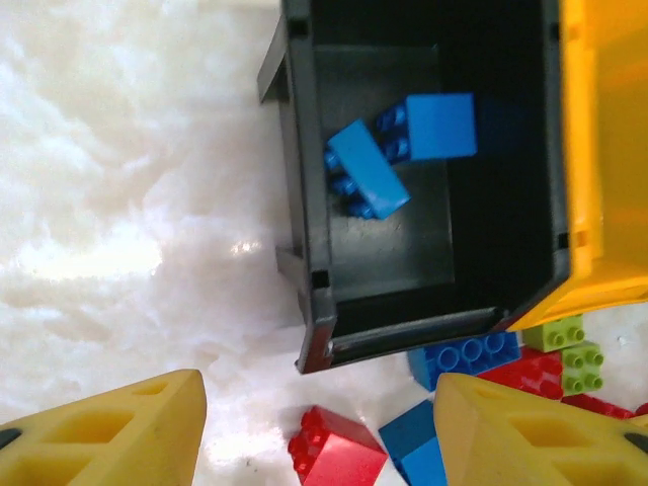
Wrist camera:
1. Swiping on a touchscreen showing this image from the small red plastic brick seen at (334, 450) straight over to the blue lego seen at (473, 356), would the swipe go right or left?
A. right B. left
A.
2. Turning the photo 90 degrees so its right edge becomes the bottom, would the blue lego seen at (473, 356) be below or above the gripper?
A. below B. above
A.
3. Suppose the image is mirrored top-to-bottom; is the blue lego seen at (473, 356) then positioned higher in it than the blue brick seen at (377, 192)?
A. no B. yes
B.
4. If a level laser beam moves upward across the image from its bottom, which of the blue lego seen at (473, 356) or the blue brick seen at (377, 192) does it cross first?
A. the blue brick B. the blue lego
B.
